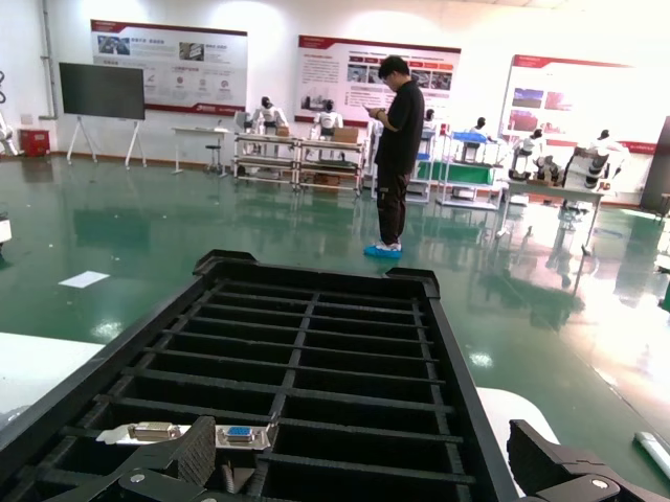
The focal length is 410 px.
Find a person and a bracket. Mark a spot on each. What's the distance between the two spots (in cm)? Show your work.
Person: pixel (397, 147), depth ≈ 297.7 cm
Bracket: pixel (246, 436), depth ≈ 30.4 cm
Gap in the image plane ≈ 103.4 cm
Depth gap = 297.7 - 30.4 = 267.3 cm
Distance = sqrt(gap in the image plane^2 + depth gap^2) = sqrt(103.4^2 + 267.3^2) = 286.6 cm
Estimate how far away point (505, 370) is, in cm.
208.1
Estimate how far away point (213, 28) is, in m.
6.081
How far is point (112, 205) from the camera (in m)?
4.428
